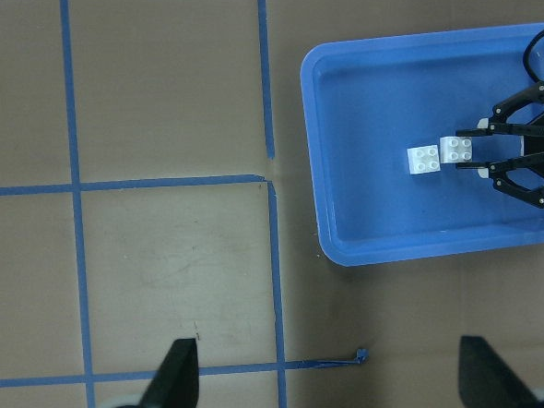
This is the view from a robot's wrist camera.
How far do the arm's fingertips sit from the block at (422,158)? Tell me briefly.
Answer:
About 15.7 inches.
